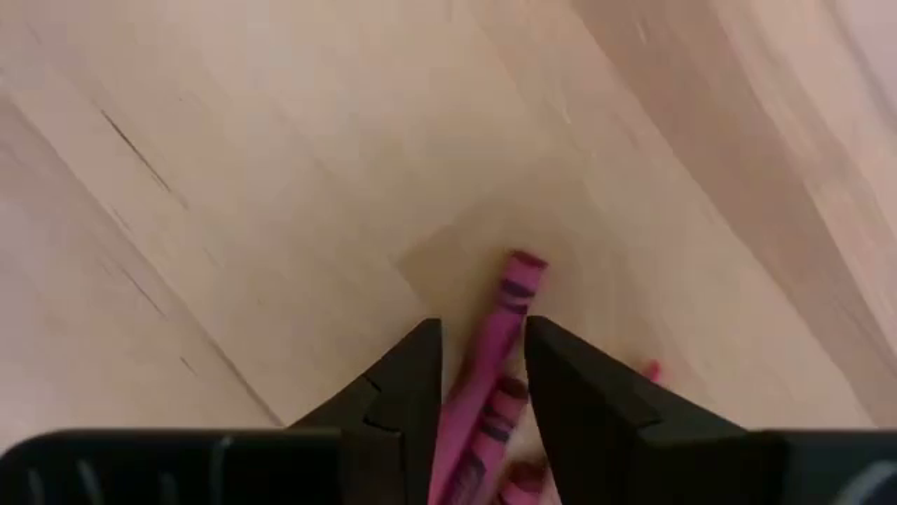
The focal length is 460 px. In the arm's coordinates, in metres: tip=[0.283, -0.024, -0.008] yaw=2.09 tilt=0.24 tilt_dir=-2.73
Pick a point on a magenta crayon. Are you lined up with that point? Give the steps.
Magenta crayon: pixel (478, 467)
Going straight down, the gripper lands at: (489, 331)
Offset right in the picture ≈ -0.002 m
Offset up in the picture ≈ -0.034 m
Picture right, in the arm's axes = (cos(yaw), sin(yaw)) = (cos(2.09), sin(2.09)) = (-0.496, 0.868)
Picture up, in the arm's axes = (-sin(yaw), cos(yaw)) = (-0.868, -0.496)
Move = offset right × picture right + offset up × picture up = -0.002 × (-0.496, 0.868) + (-0.034) × (-0.868, -0.496) = (0.031, 0.015) m
Goal = tip + move = (0.283, -0.024) + (0.031, 0.015) = (0.314, -0.009) m
Length of the move = √(0.031² + 0.015²) = 0.034 m
Lined up (within 0.02 m)? 0.034 ≥ 0.02, so no
